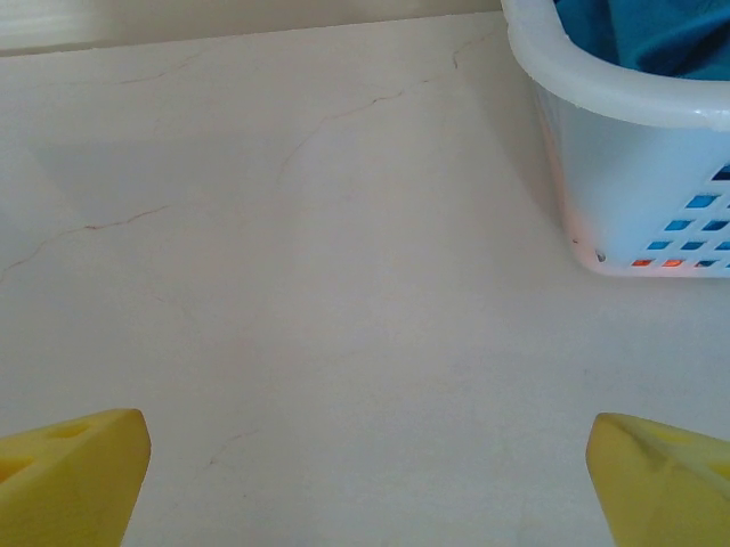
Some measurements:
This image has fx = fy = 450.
need distance the surface at x=82, y=315 to the surface at x=357, y=512

15.7 cm or so.

need distance the surface at x=671, y=111 to the surface at x=195, y=35

43.7 cm or so.

need distance the surface at x=544, y=403 to the surface at x=420, y=402

4.3 cm or so.

I want to know how far the surface at x=188, y=347 is from the camera.

Estimated at 19.1 cm.

Which is at a greater distance from the camera, the surface at x=82, y=315 or the surface at x=671, y=111?

Probably the surface at x=82, y=315.

Say which is more distant from the camera: the surface at x=195, y=35 or the surface at x=420, y=402.

It's the surface at x=195, y=35.

